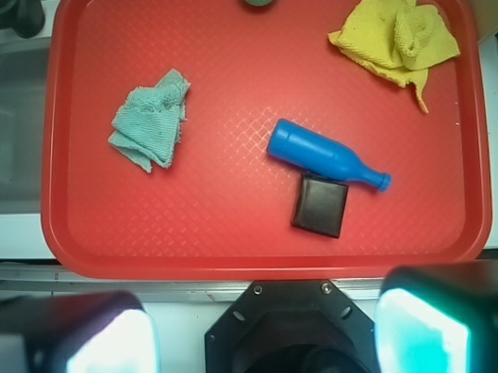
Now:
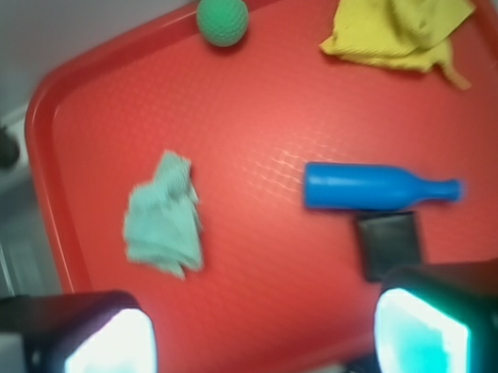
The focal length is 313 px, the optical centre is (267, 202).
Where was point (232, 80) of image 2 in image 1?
[248, 33]
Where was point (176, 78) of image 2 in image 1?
[203, 14]
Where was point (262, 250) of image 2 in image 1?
[220, 176]
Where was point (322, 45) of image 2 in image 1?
[329, 35]
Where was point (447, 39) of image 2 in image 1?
[428, 69]
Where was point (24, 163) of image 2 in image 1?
[44, 35]
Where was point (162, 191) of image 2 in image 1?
[158, 98]
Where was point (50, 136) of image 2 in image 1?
[79, 20]
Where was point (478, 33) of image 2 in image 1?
[454, 74]
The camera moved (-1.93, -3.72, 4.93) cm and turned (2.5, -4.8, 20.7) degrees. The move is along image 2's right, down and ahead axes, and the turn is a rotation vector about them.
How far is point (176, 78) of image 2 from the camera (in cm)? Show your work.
In image 1: (203, 14)
Lens distortion: too large to triangulate
Depth ≈ 26.5 cm
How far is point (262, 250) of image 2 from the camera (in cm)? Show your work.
In image 1: (220, 176)
Lens distortion: small
With the camera's turn undone = (220, 176) rotated by (-2.5, 4.8, -20.7) degrees = (242, 203)
Disparity in y = 203 - 250 = -47 px
Pixels from centre = 203 - 202 = 1 px
Depth = (focal length · move down - pixels from centre · move ahead) / disparity = (313 · (-3.72) - 1 · 4.93) / (-47) = (-1164.36 - 4.93) / (-47) = -1169.29 / (-47) = 24.9 cm
